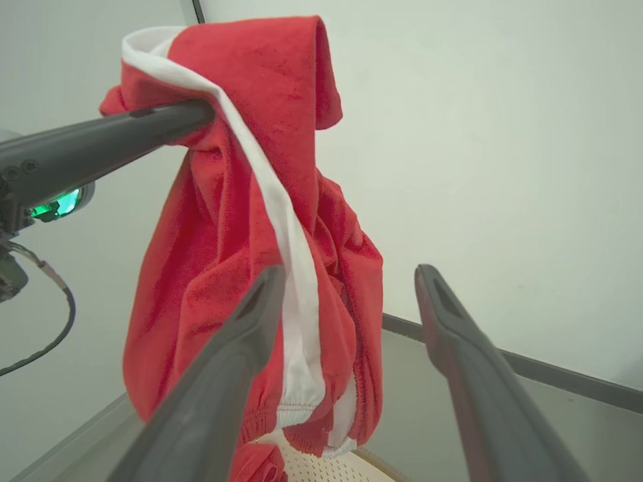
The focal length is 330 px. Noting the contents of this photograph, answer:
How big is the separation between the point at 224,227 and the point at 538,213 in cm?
47.6

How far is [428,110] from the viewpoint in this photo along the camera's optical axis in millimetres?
512

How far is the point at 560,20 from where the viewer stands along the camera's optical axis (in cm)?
35.8

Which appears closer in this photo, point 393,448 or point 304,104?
point 304,104

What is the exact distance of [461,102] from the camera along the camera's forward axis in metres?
0.473

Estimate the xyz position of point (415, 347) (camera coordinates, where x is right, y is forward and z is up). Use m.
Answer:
(0.226, 0.752, -0.255)

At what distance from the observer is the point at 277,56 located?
0.452ft

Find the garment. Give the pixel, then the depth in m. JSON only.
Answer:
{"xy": [248, 227], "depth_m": 0.158}

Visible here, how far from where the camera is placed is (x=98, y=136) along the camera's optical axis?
0.137 metres

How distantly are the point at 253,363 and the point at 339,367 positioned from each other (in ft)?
0.270

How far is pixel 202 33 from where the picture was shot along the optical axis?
0.147 metres

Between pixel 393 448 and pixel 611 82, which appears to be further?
pixel 393 448

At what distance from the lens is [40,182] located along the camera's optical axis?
13.4 centimetres

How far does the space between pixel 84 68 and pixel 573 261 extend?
86.2 cm

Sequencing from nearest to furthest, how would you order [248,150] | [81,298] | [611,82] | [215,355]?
[215,355], [248,150], [611,82], [81,298]

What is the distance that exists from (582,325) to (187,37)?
619 millimetres

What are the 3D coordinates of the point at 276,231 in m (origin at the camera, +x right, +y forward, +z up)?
(-0.019, 0.149, 0.004)

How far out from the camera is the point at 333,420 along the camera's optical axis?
18.0 cm
